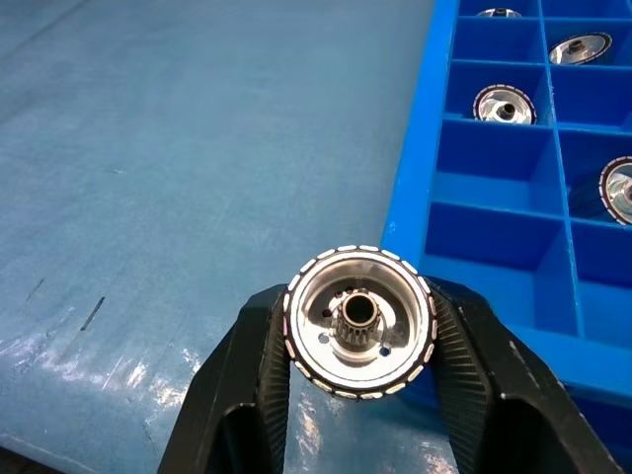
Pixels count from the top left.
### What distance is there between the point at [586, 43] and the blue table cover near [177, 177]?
approx. 25.4 cm

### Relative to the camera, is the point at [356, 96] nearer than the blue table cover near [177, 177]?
nope

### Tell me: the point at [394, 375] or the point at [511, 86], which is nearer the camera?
the point at [394, 375]

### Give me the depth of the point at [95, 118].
approx. 28.1 cm

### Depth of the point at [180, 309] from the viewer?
approx. 18.7 cm

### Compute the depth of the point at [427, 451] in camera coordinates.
approx. 13.6 cm

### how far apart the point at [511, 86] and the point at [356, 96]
approx. 10.7 cm

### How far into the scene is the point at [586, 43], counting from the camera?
approx. 22.6 cm

